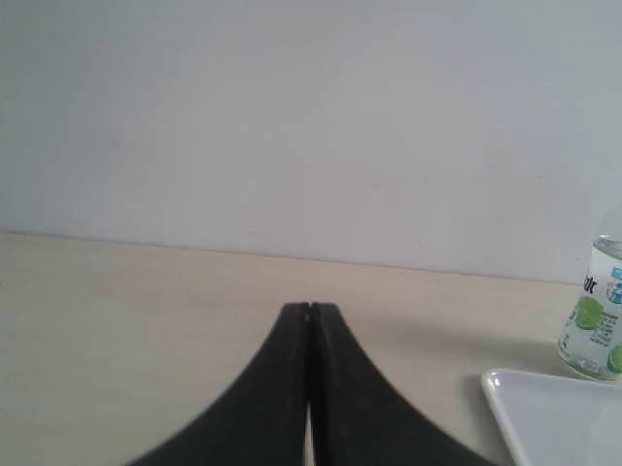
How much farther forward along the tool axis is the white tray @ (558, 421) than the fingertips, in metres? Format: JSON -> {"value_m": 0.251}
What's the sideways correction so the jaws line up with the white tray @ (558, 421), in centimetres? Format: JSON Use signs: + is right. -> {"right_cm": 23.0}
